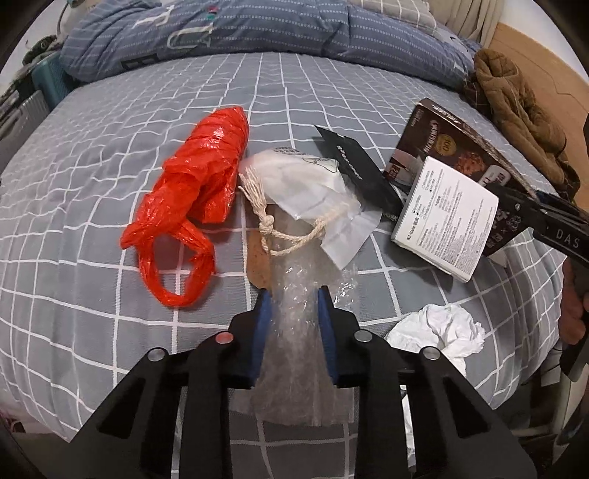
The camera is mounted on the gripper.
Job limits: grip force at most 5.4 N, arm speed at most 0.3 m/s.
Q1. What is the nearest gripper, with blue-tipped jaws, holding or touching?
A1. Apparently nothing; its jaws are open over clear plastic

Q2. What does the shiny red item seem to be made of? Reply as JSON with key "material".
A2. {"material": "plastic"}

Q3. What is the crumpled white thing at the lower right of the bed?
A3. A crumpled tissue

Q4. Range to the point at column 225, row 412, in centimetres? A rough figure will do. Write numbers in words.
A4. Five centimetres

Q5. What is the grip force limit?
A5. 5.4 N

Q6. Depth of the spot at column 313, row 184 from the viewer, in centimetres? A rough figure will do. Write numbers in words.
A6. Fourteen centimetres

